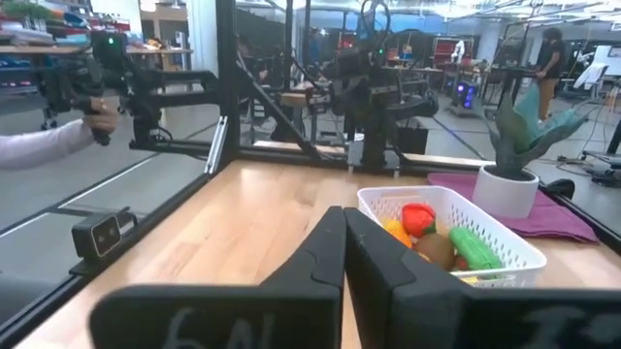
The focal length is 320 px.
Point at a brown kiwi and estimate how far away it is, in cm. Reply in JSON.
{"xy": [434, 245], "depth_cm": 38.7}
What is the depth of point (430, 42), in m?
4.290
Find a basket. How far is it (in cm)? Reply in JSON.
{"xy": [382, 202], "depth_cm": 45.5}
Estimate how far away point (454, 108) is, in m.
4.436
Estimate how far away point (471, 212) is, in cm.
41.6
